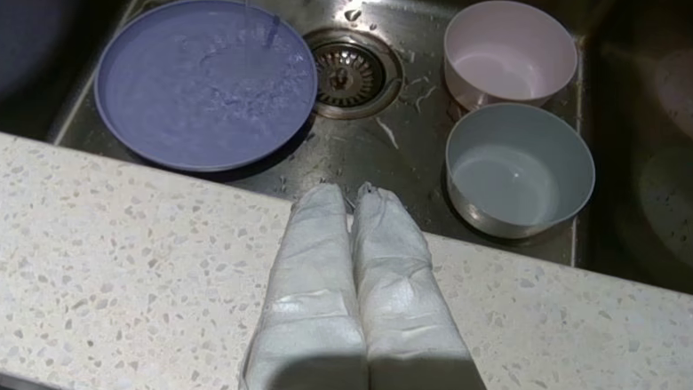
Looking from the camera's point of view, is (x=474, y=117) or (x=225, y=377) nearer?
(x=225, y=377)

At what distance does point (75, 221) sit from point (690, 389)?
0.25 m

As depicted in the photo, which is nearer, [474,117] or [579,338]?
[579,338]

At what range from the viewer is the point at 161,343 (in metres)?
0.21

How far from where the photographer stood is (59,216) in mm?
235

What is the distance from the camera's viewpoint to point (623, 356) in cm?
22.5

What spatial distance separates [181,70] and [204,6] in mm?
80

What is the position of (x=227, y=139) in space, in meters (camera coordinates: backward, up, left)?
(-0.512, 0.049, 0.107)

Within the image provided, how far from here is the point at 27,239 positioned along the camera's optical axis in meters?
0.23

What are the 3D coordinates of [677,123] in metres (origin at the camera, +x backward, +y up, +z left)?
(-0.434, 0.049, -0.233)

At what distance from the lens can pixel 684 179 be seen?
0.40m

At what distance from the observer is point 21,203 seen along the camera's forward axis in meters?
0.24

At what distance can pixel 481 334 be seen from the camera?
0.22 metres

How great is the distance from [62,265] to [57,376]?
0.05m

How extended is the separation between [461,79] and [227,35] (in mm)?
230

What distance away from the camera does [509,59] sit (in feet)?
1.95
